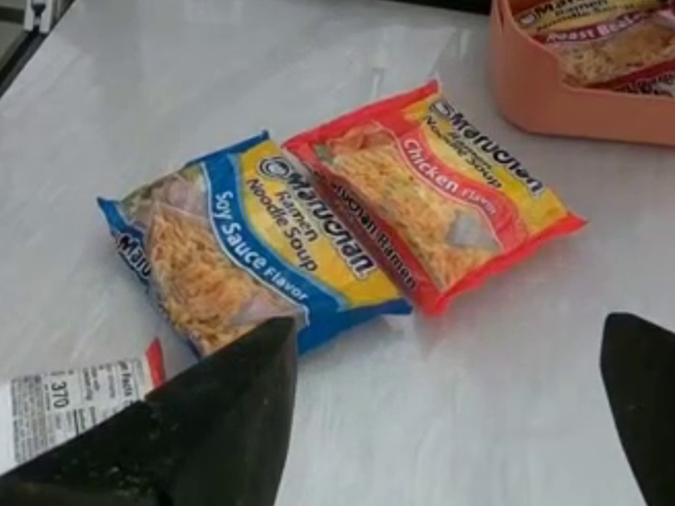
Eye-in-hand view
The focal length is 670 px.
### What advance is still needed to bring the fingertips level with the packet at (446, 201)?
260 mm.

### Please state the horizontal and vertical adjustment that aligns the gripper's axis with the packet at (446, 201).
Right by 25 mm / down by 63 mm.

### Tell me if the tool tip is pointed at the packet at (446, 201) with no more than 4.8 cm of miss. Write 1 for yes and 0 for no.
0

